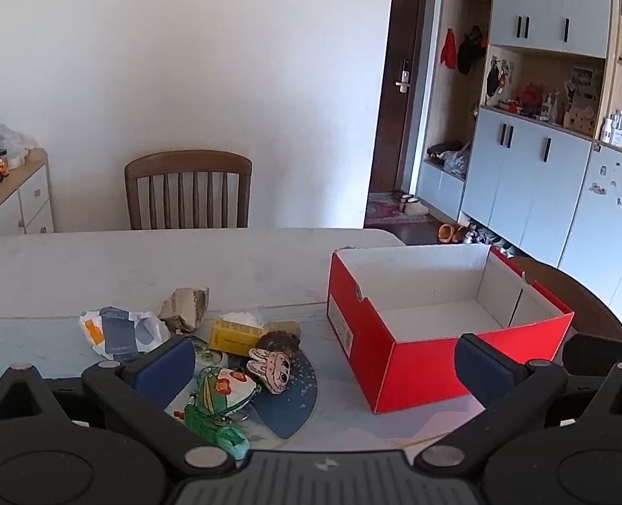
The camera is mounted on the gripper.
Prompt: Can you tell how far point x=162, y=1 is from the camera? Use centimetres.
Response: Maybe 111 centimetres.

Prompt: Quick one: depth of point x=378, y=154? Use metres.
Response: 3.38 metres, roughly.

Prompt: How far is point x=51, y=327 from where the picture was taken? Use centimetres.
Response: Roughly 50 centimetres.

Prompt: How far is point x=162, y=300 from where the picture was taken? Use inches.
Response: 24 inches or so.

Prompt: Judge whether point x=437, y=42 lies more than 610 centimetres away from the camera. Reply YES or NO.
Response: NO

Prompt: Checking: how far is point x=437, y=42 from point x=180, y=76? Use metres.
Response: Around 2.42 metres.

